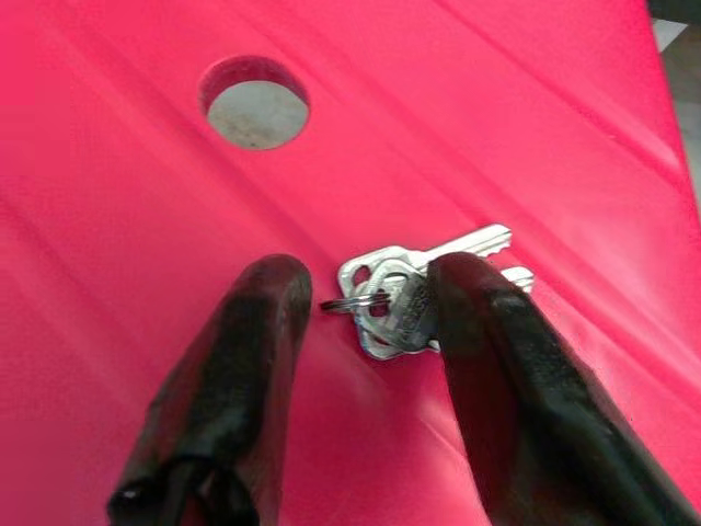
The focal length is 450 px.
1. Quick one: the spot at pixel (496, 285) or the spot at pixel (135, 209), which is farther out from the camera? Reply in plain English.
The spot at pixel (135, 209) is further away.
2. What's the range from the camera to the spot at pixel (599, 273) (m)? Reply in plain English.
0.116 m or so.
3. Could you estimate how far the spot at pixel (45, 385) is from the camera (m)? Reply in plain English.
Looks like 0.098 m.
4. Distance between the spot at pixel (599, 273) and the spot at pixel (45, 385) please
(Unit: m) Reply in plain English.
Looks like 0.136 m.
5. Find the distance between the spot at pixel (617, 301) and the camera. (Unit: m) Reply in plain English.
Close to 0.114 m.
